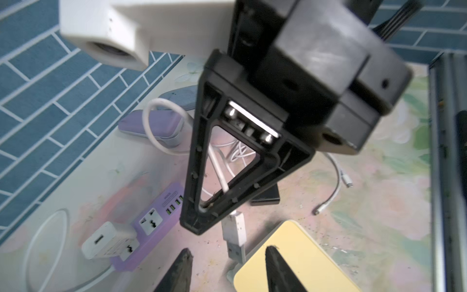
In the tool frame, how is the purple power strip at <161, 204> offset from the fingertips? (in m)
0.123 m left, 0.121 m down and 0.169 m forward
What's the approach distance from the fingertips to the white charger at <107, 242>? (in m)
around 0.091 m
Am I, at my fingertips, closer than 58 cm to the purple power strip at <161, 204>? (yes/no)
yes
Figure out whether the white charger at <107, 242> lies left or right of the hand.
left
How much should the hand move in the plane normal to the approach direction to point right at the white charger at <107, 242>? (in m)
0.168 m left and 0.116 m down
